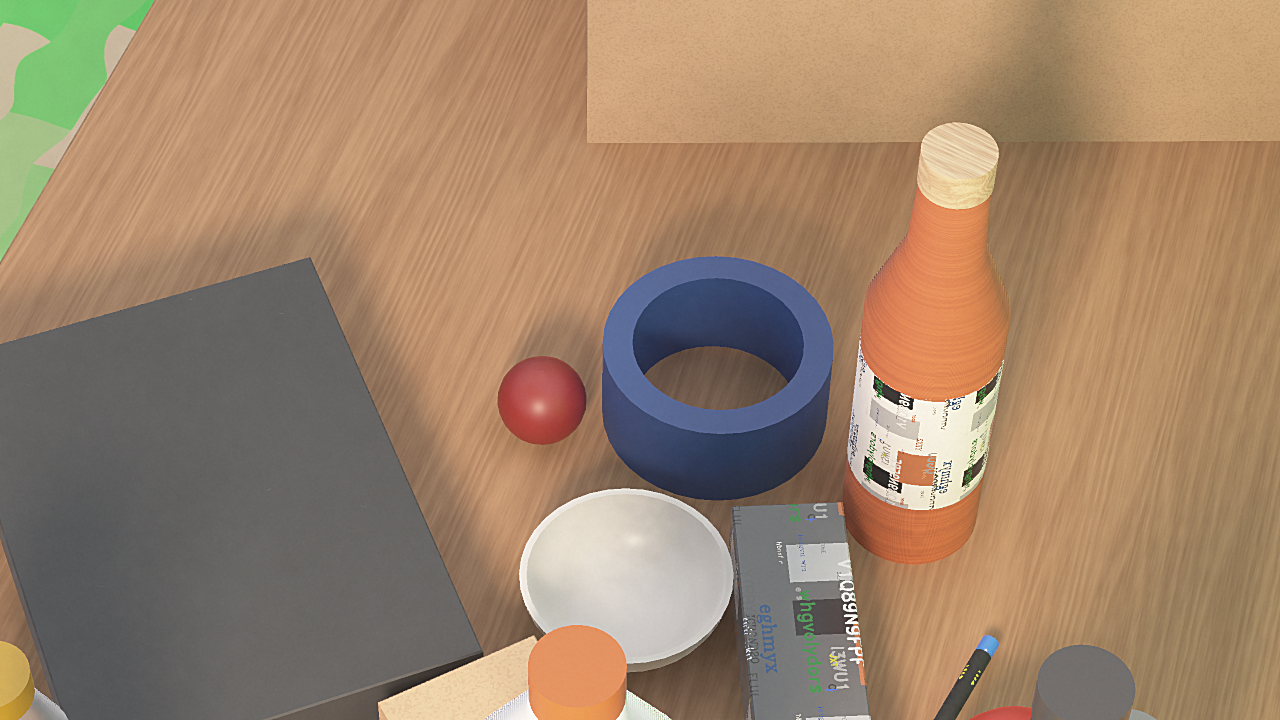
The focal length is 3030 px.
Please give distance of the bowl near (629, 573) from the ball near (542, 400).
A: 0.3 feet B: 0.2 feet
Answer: A
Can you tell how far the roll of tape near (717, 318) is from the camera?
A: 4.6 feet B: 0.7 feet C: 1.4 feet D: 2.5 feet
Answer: A
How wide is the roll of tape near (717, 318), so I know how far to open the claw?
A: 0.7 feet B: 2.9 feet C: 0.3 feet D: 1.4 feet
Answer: C
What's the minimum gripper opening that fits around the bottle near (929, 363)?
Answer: 0.2 feet.
